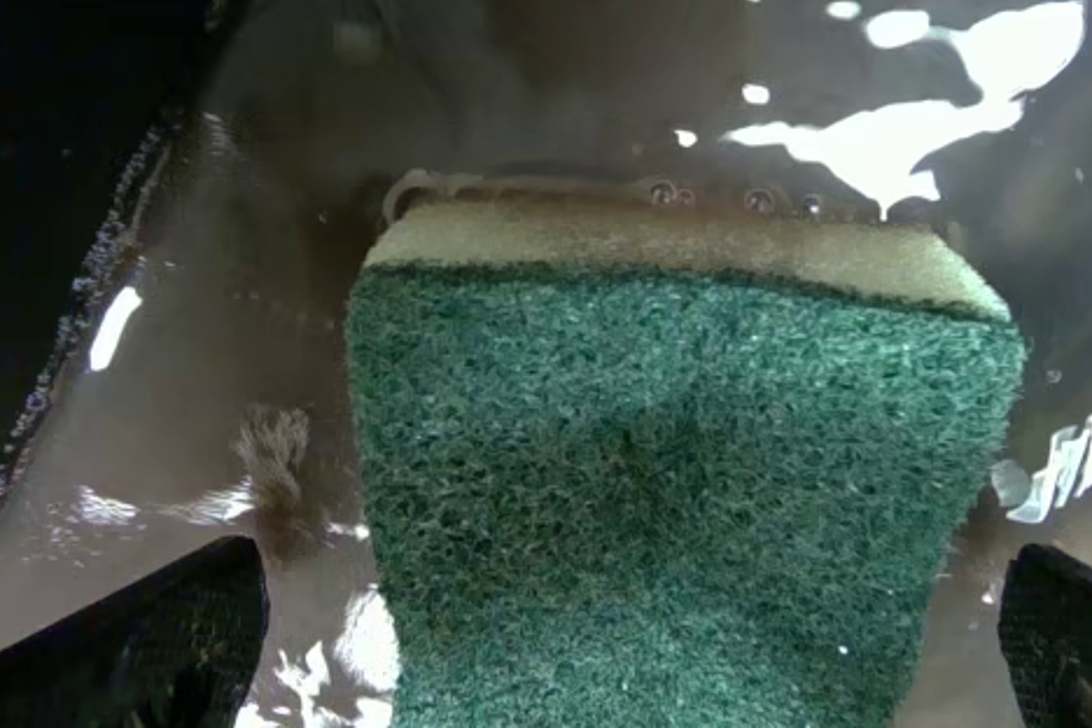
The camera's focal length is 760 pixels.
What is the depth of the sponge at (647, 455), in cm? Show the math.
Actual span: about 6.7 cm
Edges: (362, 455), (995, 455)
Span in the image = 995 - 362 = 633 px
Depth = focal length * actual span / span in the image = 760 * 6.7 / 633 = 8.0 cm
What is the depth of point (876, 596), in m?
0.09
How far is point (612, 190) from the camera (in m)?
0.09
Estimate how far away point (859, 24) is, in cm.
8.1
